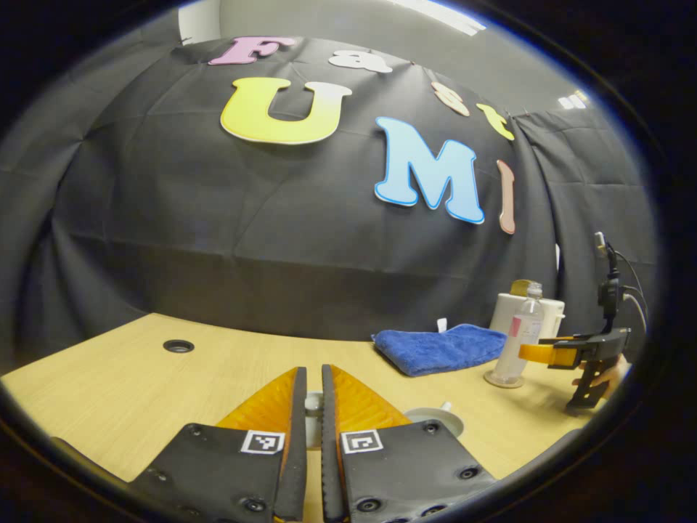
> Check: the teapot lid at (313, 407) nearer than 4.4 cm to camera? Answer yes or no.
No
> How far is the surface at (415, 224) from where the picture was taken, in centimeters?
58.7 cm
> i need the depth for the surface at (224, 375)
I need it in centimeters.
25.5 cm
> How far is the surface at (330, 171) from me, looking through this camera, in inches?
20.6 in
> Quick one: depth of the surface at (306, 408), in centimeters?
8.6 cm
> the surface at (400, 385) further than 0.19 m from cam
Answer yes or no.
Yes
